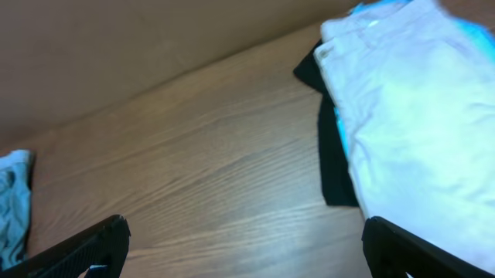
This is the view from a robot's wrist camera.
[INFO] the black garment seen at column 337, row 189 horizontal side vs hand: right
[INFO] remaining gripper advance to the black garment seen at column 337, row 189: 289 mm
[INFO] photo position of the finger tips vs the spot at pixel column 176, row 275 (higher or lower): higher
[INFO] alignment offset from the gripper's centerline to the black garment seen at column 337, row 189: right 159 mm, down 192 mm
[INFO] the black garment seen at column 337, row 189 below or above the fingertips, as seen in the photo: above
